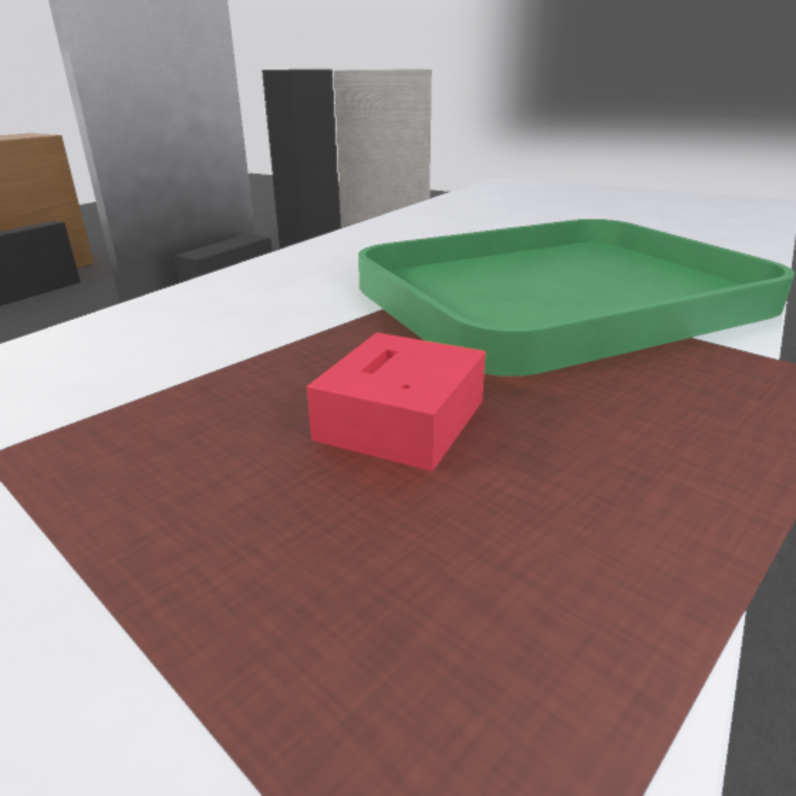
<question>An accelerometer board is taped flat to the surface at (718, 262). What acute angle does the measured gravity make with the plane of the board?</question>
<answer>0 degrees.</answer>
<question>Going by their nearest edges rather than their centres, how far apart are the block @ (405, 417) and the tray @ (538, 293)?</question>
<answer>0.04 meters.</answer>
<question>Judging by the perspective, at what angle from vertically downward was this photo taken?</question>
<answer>62 degrees.</answer>
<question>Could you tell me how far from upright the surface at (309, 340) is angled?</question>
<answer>89 degrees.</answer>
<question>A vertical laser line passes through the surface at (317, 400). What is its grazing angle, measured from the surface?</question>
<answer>0 degrees.</answer>
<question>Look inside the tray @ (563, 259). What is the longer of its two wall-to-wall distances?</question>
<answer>0.35 meters.</answer>
